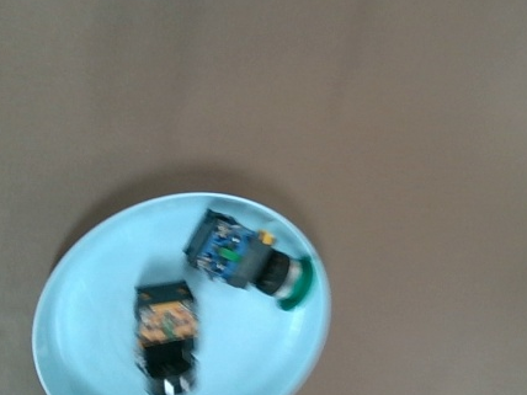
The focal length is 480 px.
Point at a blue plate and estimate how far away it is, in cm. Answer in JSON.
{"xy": [257, 350], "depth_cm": 34.9}
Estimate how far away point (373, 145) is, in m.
0.327
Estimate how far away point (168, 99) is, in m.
0.268
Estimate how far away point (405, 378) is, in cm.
41.9
